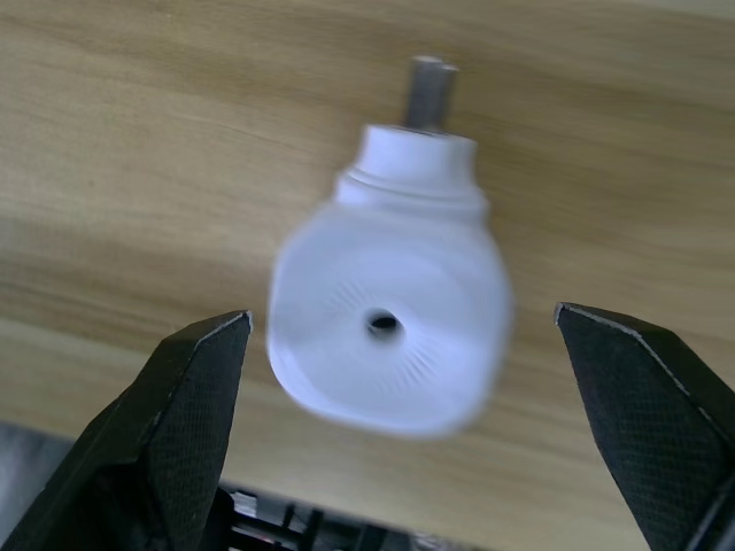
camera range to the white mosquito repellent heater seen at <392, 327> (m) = 0.10
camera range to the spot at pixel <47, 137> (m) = 0.13
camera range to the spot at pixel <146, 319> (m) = 0.15
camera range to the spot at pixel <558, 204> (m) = 0.11
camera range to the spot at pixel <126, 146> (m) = 0.13
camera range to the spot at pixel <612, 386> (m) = 0.08
